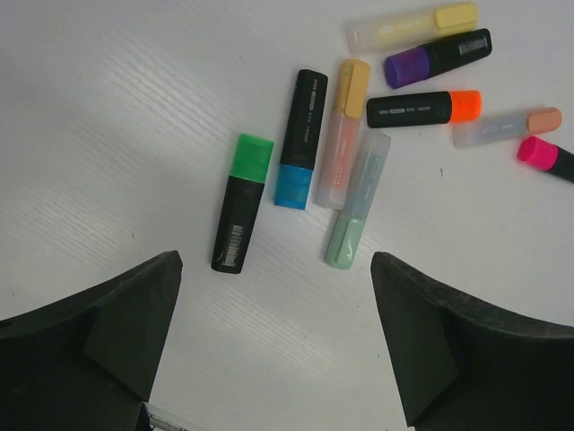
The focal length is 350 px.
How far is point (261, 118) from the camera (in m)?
0.27
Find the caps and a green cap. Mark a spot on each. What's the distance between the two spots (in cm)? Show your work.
Caps: at (405, 67), depth: about 27.7 cm
Green cap: at (252, 157), depth: about 25.3 cm
Offset across the image: about 14.2 cm
Depth offset = 27.7 - 25.3 = 2.4 cm
Total distance = sqrt(offset across the image^2 + depth offset^2) = sqrt(14.2^2 + 2.4^2) = 14.4 cm
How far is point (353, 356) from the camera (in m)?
0.33
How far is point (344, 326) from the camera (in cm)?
31.8
